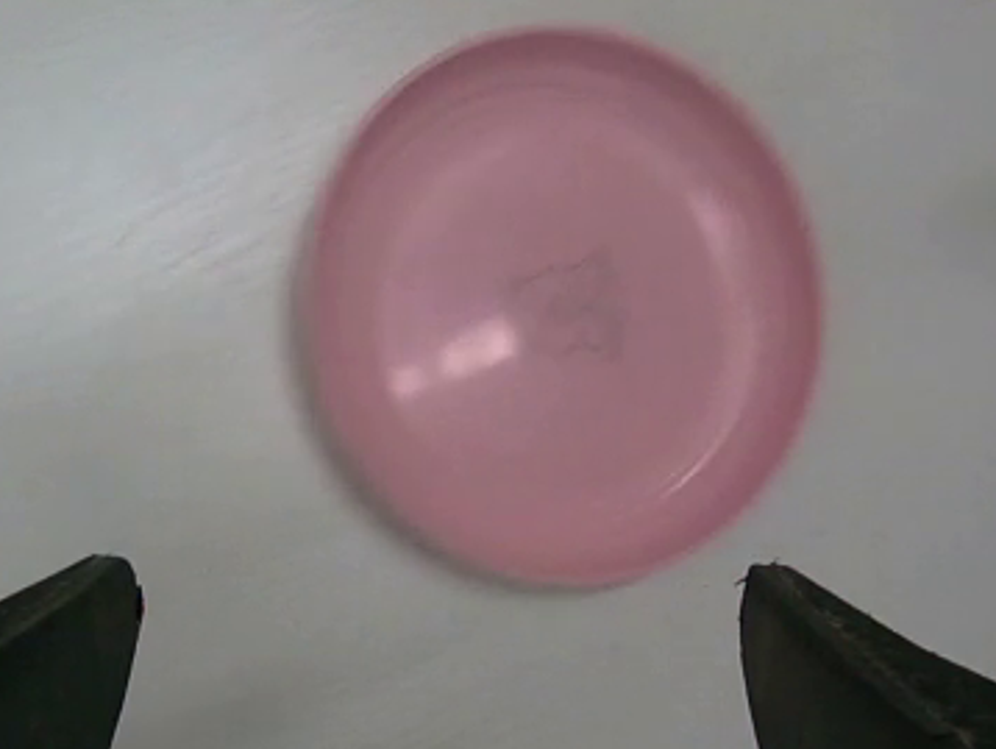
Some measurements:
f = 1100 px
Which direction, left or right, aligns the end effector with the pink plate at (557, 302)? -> right
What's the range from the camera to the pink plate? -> 0.406 meters
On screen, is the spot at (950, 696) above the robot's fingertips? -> no
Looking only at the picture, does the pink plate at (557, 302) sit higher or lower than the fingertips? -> higher
